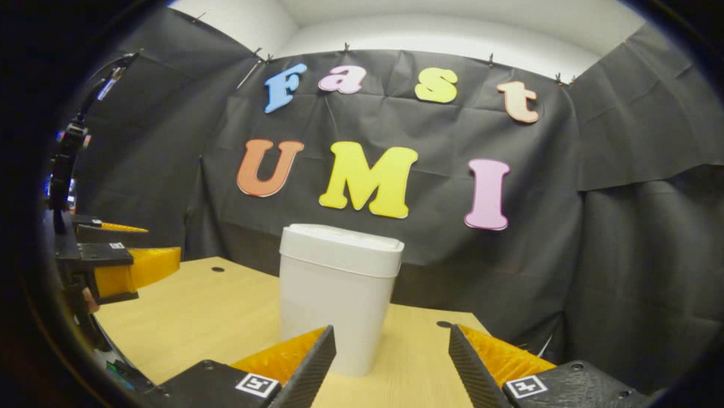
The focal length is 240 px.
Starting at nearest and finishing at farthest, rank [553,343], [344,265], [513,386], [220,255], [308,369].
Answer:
[513,386]
[308,369]
[344,265]
[553,343]
[220,255]

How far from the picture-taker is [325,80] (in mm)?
1037

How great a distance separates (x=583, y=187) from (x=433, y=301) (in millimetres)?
808

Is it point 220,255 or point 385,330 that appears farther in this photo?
point 220,255

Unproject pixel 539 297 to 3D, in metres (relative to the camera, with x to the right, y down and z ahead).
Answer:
(0.671, 0.396, 0.640)

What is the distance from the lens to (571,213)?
25.66 inches

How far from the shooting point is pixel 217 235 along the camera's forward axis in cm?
97.7

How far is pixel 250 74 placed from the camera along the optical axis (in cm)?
113.2

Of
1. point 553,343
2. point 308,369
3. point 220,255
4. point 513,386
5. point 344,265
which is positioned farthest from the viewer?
point 220,255

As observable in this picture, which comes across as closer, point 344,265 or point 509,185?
point 344,265

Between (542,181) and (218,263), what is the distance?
1396 millimetres

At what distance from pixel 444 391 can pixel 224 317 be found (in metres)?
0.550

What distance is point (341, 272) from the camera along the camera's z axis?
1.095 feet

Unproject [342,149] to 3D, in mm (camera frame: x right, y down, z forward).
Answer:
(-83, -253, 942)

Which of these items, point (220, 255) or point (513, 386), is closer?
point (513, 386)

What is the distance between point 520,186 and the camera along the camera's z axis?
0.732 meters

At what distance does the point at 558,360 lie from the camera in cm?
47.6

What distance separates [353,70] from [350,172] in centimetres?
64.8

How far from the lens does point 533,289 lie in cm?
65.9

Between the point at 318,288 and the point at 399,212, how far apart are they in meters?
0.562

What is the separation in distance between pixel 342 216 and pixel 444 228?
381 mm

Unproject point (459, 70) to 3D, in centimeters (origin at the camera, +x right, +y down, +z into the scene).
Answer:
(43.7, -76.4, 90.7)

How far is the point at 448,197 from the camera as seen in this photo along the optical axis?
2.668 feet
